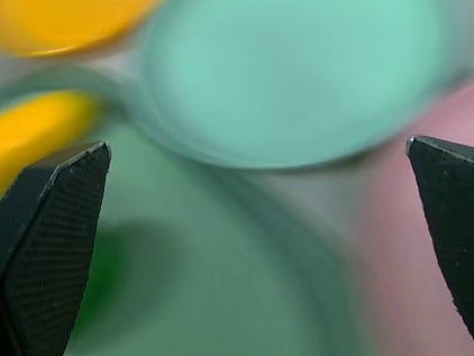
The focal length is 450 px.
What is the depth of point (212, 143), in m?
0.245
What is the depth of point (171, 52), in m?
0.291
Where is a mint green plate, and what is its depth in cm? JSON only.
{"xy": [297, 51], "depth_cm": 26.8}
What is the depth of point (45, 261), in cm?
6.8
